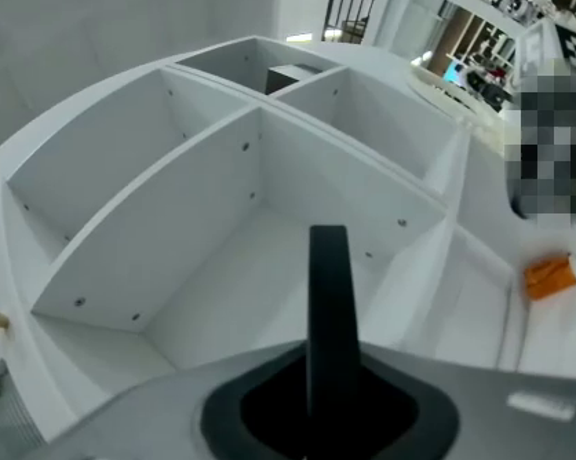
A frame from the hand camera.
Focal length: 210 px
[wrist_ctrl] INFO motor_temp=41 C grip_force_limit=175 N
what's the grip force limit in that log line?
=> 175 N
How much distance separates the camera from the shelf @ column 210, row 207? Answer in a sentence.
=> Its depth is about 37 cm.
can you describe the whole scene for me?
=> A wide-angle view looks into a white unit with a curved outline, split by dividers into several compartments. Most of them look empty, but one at the back has a dark and white boxy item in it. There's a black upright part of the gripper at the bottom, something orange on the right, and a cluttered area in the top right background.
camera to point column 138, row 241 distance pls
Answer in a sentence.
=> I'd say 27 cm.
Ranking point column 396, row 324 and point column 350, row 87 by distance from the camera, which comes out farther? Answer in a sentence.
=> Point column 350, row 87 is the farther one.
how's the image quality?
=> Soft and a bit blurry, with a pixelated patch on the right.
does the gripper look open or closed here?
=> I can't tell for sure, since only a single dark upright finger-like shape is visible at the bottom of the frame.
